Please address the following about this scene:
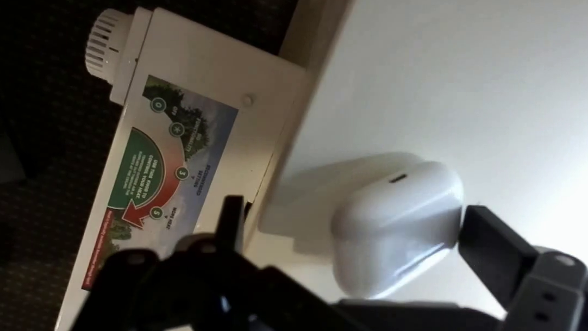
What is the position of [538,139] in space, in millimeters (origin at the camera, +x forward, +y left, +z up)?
(176, -106, 11)

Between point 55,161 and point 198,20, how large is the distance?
0.47 meters

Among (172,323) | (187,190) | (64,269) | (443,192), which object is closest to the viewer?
(172,323)

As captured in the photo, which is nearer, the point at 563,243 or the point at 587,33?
the point at 587,33

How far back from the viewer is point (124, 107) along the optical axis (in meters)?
0.32

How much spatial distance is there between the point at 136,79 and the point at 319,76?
211 millimetres

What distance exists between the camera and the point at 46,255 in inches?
38.98

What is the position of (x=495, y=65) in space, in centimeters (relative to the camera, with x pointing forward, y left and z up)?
(16.5, -8.2, 4.1)

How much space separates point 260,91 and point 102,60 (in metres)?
0.13

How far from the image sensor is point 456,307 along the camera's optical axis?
9.9 centimetres

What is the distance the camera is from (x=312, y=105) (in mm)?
158

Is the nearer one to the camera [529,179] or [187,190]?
[529,179]

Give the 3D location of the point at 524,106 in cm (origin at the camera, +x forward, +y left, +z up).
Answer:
(17.1, -9.7, 2.5)

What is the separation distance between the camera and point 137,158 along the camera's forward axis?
330 millimetres

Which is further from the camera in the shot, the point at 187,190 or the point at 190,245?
the point at 187,190

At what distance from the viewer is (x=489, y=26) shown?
16.0 cm

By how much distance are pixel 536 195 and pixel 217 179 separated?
234 mm

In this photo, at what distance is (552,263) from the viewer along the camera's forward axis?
116 millimetres

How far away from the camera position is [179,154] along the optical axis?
0.33 m

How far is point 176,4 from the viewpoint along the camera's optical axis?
85.3 cm

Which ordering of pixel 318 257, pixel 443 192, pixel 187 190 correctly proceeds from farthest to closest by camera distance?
pixel 187 190 → pixel 318 257 → pixel 443 192

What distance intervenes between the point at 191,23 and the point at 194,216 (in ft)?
0.52
